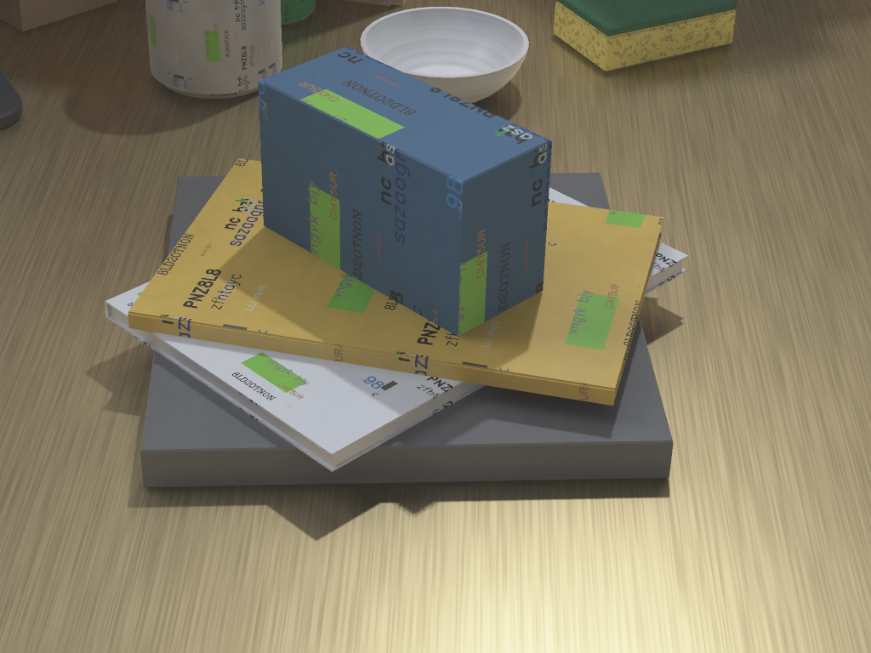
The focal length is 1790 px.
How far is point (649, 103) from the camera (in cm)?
114.9
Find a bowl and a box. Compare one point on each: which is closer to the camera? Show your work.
Bowl: at (449, 48), depth: about 118.4 cm
Box: at (405, 187), depth: about 83.2 cm
Comparison: 83.2 < 118.4
Closer to the camera: box
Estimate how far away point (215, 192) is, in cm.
95.9
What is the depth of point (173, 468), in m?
0.809
